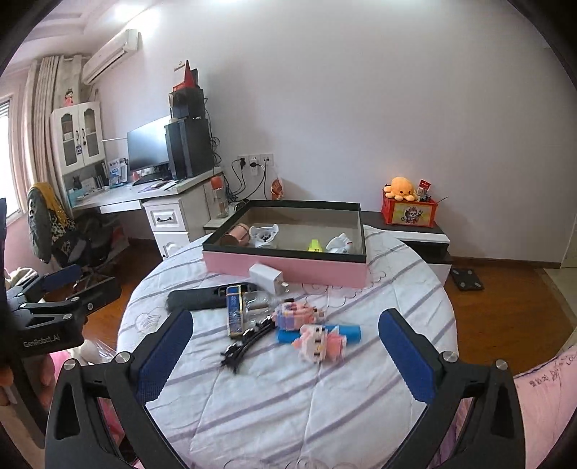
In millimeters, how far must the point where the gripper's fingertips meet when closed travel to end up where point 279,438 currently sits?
140

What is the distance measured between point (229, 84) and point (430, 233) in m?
1.57

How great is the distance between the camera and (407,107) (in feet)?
3.29

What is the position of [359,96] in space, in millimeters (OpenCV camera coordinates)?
(454, -905, 1052)

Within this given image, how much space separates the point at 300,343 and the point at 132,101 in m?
2.23

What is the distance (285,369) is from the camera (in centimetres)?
22.1

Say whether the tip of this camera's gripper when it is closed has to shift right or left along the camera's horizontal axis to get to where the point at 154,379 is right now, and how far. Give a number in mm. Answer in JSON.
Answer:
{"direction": "left", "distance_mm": 51}

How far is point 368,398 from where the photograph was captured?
17.5 centimetres

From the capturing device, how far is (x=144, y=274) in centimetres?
161.2

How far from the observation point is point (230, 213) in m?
1.40

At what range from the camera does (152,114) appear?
1348 millimetres

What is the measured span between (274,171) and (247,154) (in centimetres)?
21.7

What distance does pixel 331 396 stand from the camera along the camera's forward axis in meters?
0.18

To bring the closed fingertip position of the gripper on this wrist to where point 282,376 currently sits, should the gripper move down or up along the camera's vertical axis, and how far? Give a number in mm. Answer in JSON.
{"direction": "down", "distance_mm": 104}

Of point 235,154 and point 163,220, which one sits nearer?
point 163,220

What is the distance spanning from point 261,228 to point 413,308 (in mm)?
300

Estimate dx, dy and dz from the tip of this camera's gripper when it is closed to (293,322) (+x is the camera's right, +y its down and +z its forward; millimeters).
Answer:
(10, 52, 124)

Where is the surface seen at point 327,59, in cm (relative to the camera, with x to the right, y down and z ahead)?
(26.5, -113.7, 96.9)

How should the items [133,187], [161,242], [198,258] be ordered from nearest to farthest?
[198,258] → [161,242] → [133,187]

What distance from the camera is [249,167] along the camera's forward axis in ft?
4.68

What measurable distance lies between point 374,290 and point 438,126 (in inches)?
53.87

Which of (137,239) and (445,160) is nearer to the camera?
(445,160)

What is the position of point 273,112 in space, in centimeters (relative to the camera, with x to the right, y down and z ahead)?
(-6.3, -84.7, 121.9)

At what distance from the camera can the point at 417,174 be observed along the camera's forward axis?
1201mm

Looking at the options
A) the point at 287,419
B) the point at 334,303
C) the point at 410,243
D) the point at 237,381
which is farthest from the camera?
the point at 410,243

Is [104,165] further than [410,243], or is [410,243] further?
[104,165]

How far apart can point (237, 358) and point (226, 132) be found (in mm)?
1475
